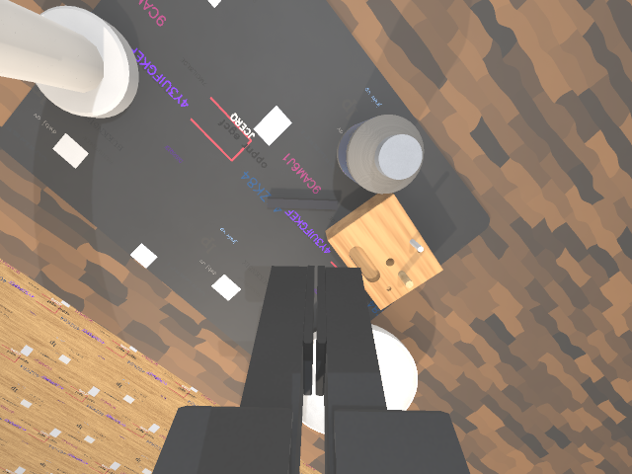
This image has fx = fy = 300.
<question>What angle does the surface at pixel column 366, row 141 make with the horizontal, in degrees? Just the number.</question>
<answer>54</answer>
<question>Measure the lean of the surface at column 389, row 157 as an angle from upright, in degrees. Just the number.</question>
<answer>90</answer>
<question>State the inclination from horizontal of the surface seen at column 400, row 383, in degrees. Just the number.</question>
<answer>59</answer>
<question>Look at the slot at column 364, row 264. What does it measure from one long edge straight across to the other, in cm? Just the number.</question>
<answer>1.6</answer>
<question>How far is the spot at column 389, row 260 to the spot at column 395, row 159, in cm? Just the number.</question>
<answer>15.5</answer>
